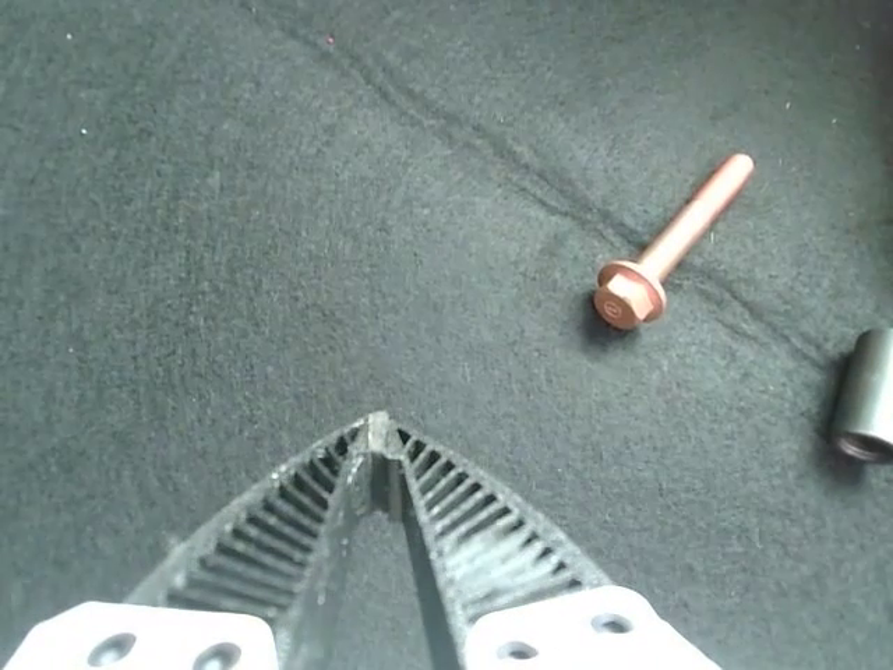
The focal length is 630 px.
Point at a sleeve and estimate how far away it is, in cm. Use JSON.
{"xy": [865, 395], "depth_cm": 16.4}
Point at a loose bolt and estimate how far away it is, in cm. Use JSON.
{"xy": [673, 242], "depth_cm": 17.3}
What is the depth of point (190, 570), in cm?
8.1
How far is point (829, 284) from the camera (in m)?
0.183
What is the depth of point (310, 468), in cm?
10.6
